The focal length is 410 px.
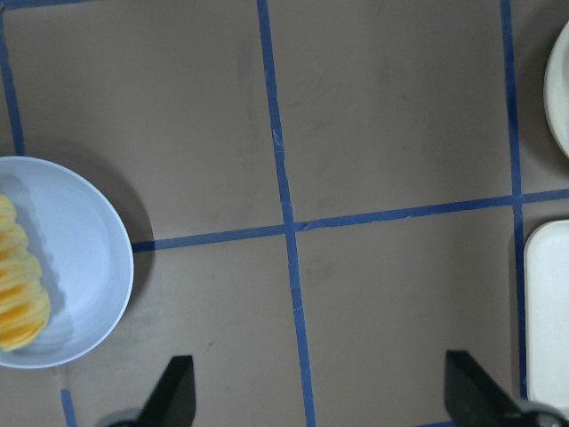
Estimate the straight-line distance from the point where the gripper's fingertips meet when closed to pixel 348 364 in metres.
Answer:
0.303

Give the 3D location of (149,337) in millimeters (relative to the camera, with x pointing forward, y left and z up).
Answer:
(423, 140, -127)

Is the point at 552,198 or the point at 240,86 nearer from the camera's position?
the point at 240,86

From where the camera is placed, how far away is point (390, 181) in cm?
41.9

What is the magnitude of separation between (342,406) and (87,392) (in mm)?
268

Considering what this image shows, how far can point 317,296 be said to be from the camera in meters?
0.429

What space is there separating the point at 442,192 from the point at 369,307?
0.461 feet

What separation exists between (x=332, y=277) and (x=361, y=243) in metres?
0.046

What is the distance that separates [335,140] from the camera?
41.0cm

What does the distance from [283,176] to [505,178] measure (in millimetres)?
230

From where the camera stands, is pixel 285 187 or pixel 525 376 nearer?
pixel 285 187

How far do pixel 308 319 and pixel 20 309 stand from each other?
27.1 cm

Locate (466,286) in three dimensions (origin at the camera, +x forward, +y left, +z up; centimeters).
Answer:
(43.8, -19.1, -7.7)

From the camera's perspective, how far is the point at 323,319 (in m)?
0.432

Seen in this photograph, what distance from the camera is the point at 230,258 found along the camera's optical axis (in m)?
0.418

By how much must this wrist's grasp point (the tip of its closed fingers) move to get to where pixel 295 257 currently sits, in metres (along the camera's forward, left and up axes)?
(0.262, 0.002, 0.013)

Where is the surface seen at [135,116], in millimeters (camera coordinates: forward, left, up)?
(395, 144, 93)

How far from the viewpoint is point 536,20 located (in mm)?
409

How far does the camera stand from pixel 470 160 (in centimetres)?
42.2

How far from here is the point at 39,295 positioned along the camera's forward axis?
0.388 m

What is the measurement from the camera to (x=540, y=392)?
18.00 inches

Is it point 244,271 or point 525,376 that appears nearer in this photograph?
point 244,271

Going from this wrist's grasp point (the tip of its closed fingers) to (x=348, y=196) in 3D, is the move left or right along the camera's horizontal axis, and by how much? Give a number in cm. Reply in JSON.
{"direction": "right", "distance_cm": 5.1}

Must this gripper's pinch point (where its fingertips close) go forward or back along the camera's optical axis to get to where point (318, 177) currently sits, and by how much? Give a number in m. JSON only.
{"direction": "forward", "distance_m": 0.254}

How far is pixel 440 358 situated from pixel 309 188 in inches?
9.19
